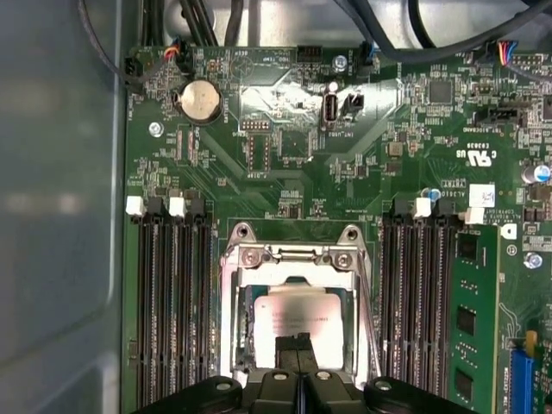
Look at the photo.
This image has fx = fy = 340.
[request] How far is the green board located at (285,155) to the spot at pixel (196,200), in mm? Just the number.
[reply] 51
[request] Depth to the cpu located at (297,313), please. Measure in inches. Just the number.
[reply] 6.6
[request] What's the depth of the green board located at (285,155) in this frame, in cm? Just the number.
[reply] 17.6
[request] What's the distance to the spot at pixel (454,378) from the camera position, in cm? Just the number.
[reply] 16.3
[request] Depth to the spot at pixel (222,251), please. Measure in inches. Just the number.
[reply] 6.9
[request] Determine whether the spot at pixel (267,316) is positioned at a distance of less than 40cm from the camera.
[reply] yep
